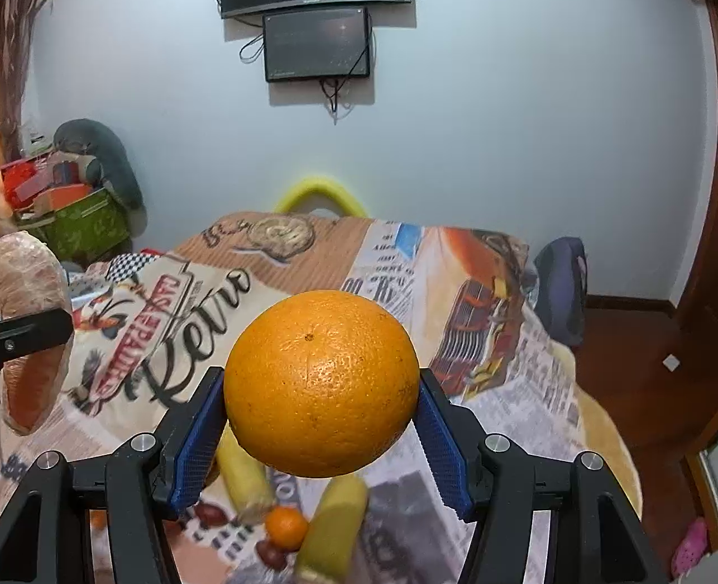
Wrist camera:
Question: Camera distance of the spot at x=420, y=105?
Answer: roughly 1165 mm

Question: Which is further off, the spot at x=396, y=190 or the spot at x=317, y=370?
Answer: the spot at x=396, y=190

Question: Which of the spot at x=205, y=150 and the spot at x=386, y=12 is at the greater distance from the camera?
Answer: the spot at x=205, y=150

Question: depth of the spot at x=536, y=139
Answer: roughly 1174 mm

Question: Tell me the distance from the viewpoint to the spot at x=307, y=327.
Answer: roughly 95 mm

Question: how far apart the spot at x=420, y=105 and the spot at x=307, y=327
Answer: roughly 1310 mm

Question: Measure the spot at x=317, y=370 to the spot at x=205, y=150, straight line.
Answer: roughly 1503 mm

